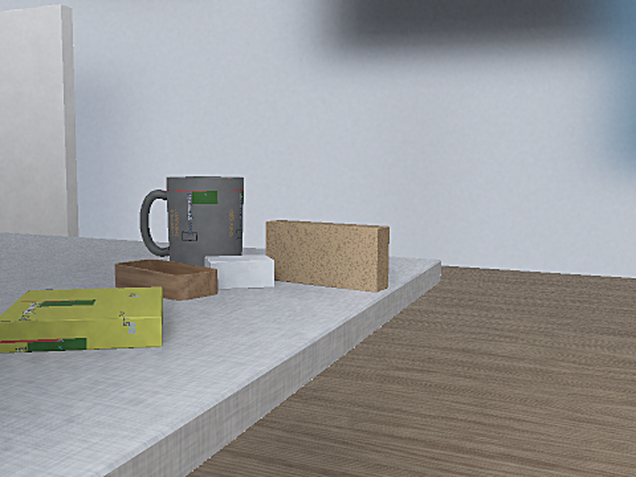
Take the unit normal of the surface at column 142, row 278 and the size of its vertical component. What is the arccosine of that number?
90°
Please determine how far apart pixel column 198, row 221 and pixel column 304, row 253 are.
11.3 cm
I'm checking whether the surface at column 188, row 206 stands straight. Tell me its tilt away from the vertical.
1°
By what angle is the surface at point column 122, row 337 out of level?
90°
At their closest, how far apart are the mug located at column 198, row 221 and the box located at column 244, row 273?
0.8 cm
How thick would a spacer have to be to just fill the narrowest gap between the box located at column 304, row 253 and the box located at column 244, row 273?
0.5 cm
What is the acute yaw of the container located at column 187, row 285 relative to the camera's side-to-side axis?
40°
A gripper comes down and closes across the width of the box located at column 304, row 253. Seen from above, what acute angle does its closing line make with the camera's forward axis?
30°
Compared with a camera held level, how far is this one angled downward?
6°
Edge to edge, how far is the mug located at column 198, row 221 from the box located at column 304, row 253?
3.0 cm
